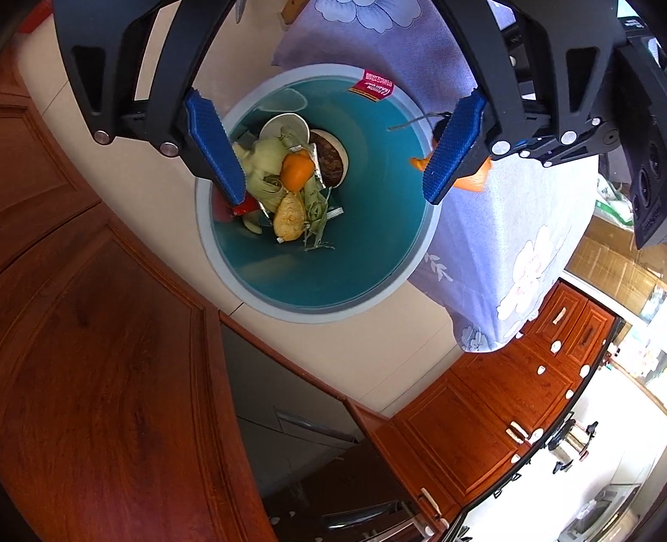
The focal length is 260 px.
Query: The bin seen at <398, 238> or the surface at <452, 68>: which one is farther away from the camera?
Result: The bin seen at <398, 238>.
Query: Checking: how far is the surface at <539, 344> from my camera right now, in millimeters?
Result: 1003 mm.
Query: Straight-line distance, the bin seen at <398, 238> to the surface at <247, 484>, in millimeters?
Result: 344 mm.
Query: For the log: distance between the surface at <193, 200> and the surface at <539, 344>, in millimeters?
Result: 1542 mm.
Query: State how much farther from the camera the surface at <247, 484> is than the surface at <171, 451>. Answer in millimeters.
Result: 39 mm.
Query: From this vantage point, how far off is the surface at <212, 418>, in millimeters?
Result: 281 mm.
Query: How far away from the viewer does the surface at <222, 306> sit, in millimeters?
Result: 645 mm.
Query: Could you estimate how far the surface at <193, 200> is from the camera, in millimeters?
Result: 511 mm.
